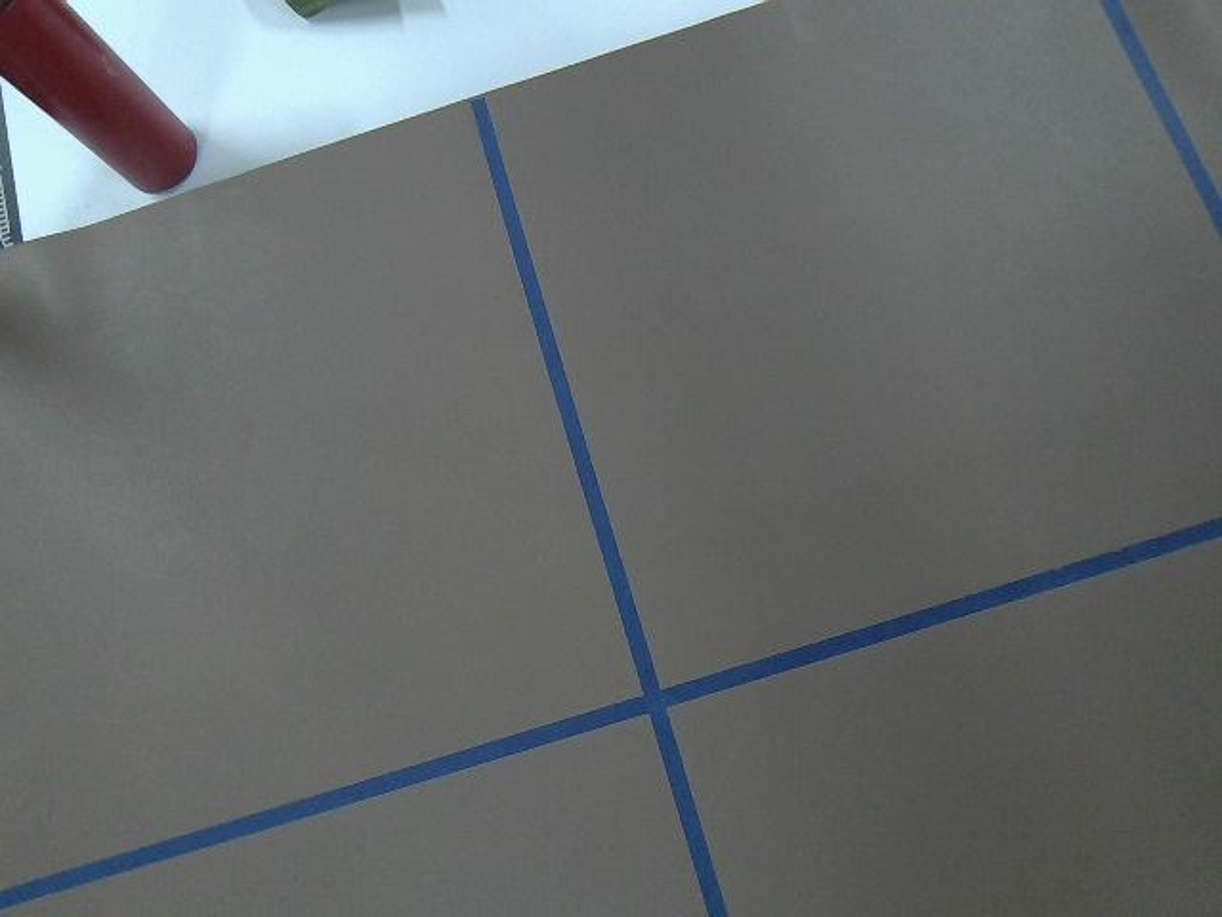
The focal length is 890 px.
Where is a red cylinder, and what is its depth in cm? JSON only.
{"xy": [96, 98], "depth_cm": 61.3}
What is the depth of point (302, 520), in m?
0.535
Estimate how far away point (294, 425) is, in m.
0.549
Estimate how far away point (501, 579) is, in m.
0.517
